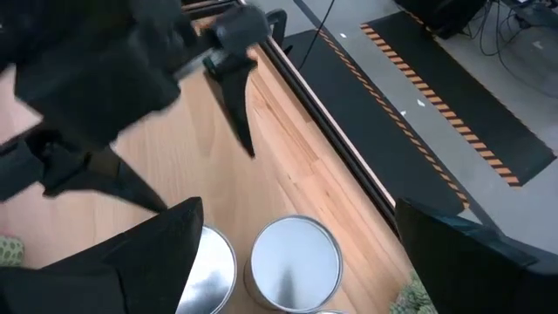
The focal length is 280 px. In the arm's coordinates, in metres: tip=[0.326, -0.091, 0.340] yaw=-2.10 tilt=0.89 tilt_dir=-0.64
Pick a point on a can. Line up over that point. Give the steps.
Can: pixel (293, 267)
Spot straight below the gripper: (272, 259)
Gap right in the picture ≈ 0.015 m
Gap up in the picture ≈ -0.005 m
Picture right, in the arm's axes = (cos(yaw), sin(yaw)) = (cos(-2.10), sin(-2.10)) = (-0.505, -0.863)
Picture up, in the arm's axes = (-sin(yaw), cos(yaw)) = (0.863, -0.505)
Move = gap right * picture right + gap up * picture up = 0.015 * (-0.505, -0.863) + (-0.005) * (0.863, -0.505) = (-0.012, -0.010) m
New position = tip + move = (0.326, -0.091) + (-0.012, -0.010) = (0.314, -0.101) m
Length of the move = sqrt((-0.012)^2 + (-0.010)^2) = 0.016 m
Lined up to begin with (within 0.02 m)? 0.016 < 0.02, so yes
